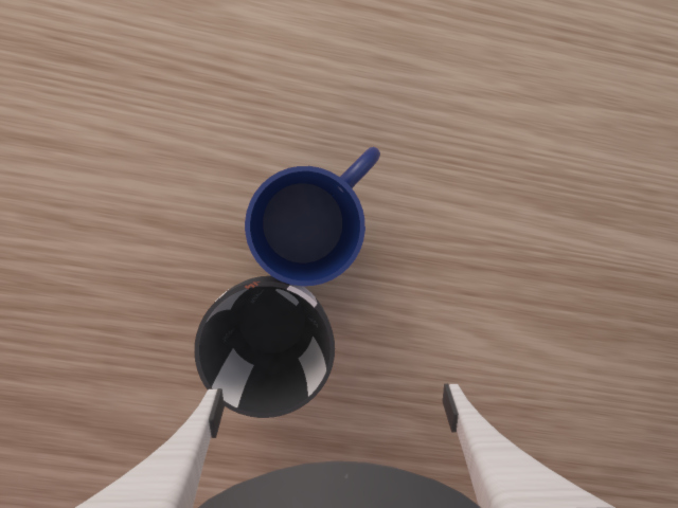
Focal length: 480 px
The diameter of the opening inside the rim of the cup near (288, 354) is 83 millimetres.
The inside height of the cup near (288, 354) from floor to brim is 86 millimetres.
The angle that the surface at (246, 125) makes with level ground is 0 deg.
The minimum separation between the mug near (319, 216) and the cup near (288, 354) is 4 millimetres.
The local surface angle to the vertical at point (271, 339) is 90 deg.
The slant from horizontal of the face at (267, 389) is 84 deg.
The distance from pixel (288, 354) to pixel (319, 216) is 114 millimetres.
